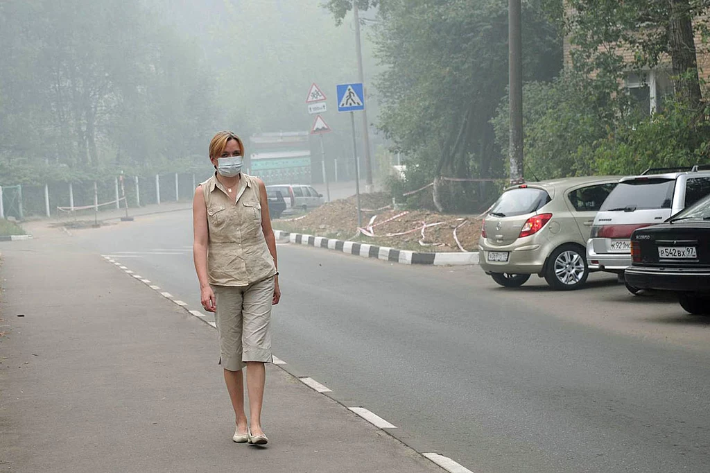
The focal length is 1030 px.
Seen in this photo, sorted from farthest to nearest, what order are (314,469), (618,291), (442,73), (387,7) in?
(387,7)
(442,73)
(618,291)
(314,469)

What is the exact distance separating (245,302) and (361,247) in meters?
17.3

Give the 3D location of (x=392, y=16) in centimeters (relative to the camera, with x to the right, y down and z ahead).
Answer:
(138, -801, 3753)

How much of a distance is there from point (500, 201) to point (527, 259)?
1.18 m

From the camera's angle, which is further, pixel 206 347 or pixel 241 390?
pixel 206 347

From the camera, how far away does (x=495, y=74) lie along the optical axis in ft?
104

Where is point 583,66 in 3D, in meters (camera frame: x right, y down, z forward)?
(5.36, -4.00, 24.20)

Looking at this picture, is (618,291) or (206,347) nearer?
(206,347)

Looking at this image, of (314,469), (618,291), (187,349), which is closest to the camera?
(314,469)

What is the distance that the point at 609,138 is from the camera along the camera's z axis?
20.7 meters

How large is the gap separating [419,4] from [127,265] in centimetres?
1426

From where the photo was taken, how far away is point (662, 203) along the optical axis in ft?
42.3

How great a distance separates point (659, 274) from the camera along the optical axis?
1085 cm

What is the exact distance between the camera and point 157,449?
19.9 feet

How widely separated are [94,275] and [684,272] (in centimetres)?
1223

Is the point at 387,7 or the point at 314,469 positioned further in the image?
the point at 387,7

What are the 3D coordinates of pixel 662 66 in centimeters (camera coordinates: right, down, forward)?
(719, -397, 2412)

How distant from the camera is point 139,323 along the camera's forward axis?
12328 millimetres

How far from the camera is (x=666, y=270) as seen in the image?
1082 centimetres

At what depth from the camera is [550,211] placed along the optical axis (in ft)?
47.1

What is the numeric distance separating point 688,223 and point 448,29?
21.1 metres

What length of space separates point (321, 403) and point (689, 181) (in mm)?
7193

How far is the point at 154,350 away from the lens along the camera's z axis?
33.3 feet
